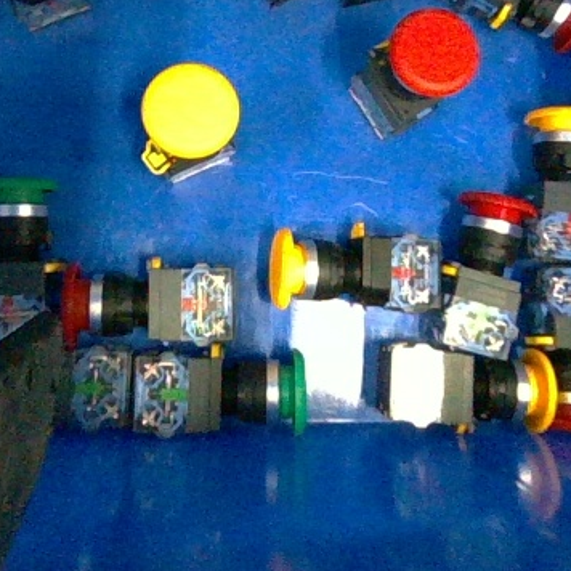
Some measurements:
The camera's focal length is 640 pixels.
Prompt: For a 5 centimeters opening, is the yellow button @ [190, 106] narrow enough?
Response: yes

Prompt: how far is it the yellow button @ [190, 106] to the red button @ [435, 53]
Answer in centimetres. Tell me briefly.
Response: Around 10.2 centimeters.

